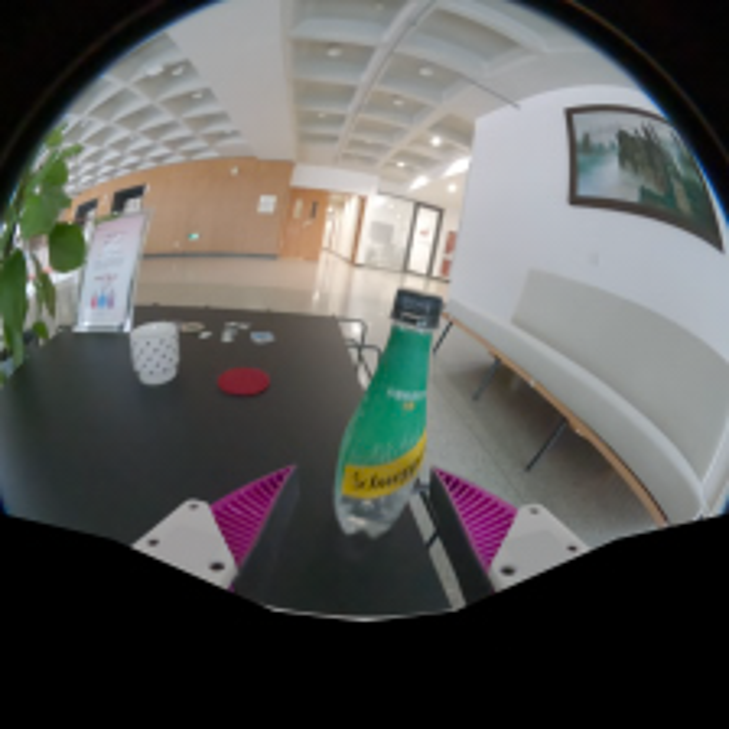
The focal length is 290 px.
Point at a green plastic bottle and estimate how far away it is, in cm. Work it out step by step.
Pixel: (392, 418)
Edges: (359, 408), (426, 424)
Size in the image = √((426 − 359)² + (424 − 408)²) = 69 px
Actual size ≈ 4.7 cm
Distance = focal length × actual size / size in the image = 290 × 4.7 / 69 = 19.8 cm
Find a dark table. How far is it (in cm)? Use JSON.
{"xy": [131, 440], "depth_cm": 25.2}
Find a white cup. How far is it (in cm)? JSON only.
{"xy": [154, 353], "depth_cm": 35.0}
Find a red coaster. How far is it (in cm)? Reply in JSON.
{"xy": [242, 382], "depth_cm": 44.3}
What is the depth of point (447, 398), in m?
1.39
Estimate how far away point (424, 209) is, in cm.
738.9
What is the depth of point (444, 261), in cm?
810.6
